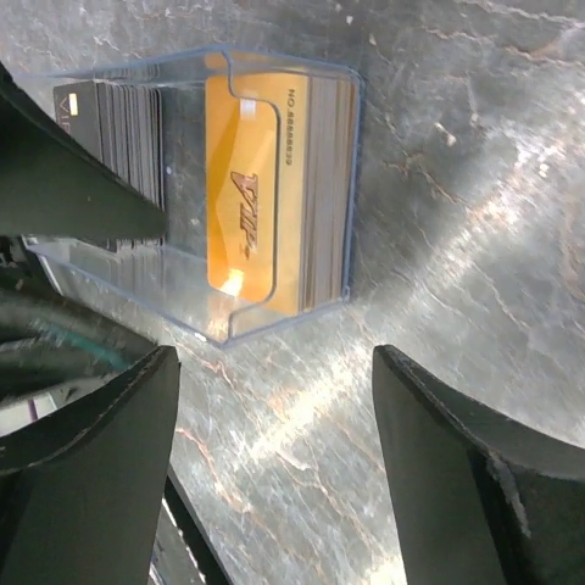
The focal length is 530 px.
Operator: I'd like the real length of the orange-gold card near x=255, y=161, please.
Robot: about 8.4 centimeters
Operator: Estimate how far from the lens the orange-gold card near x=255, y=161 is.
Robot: about 19.3 centimeters
